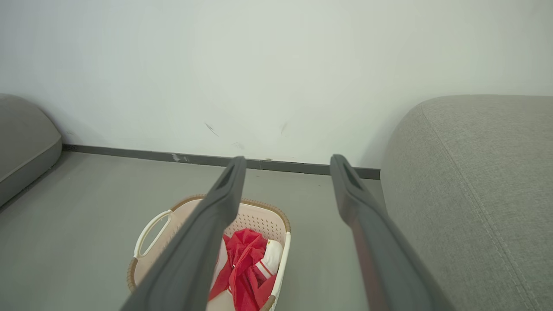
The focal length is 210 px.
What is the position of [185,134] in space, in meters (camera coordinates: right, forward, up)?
(-0.319, 0.752, 0.065)

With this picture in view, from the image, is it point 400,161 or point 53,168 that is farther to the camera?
point 53,168

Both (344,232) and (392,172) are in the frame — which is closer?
(392,172)

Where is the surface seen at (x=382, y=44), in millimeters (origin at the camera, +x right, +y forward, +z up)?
(214, 434, 223)

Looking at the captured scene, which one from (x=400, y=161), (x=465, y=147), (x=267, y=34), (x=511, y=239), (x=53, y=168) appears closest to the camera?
(x=511, y=239)

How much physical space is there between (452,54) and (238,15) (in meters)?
0.446

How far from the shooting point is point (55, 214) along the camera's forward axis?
0.702 meters

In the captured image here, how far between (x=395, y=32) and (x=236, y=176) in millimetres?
475

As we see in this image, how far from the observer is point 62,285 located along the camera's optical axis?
0.518 m

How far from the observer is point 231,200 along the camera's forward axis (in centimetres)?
8.5

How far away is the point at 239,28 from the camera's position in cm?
48.1

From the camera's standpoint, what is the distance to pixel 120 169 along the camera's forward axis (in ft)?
2.809

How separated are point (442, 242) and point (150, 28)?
723 mm

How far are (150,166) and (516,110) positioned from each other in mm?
1029

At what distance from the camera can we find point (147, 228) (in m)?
0.427

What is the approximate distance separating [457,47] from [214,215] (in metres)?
0.545

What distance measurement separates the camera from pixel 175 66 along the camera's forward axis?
23.04 inches

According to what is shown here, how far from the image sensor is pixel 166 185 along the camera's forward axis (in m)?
0.764

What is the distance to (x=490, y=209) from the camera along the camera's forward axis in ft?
0.720

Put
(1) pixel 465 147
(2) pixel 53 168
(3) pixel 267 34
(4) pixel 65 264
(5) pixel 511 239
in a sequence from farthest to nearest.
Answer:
(2) pixel 53 168 > (4) pixel 65 264 > (3) pixel 267 34 > (1) pixel 465 147 > (5) pixel 511 239

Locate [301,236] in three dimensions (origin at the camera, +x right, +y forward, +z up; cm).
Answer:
(6.5, 56.8, -22.1)

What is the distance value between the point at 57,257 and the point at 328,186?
824 millimetres

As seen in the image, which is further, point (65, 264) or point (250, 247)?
point (65, 264)
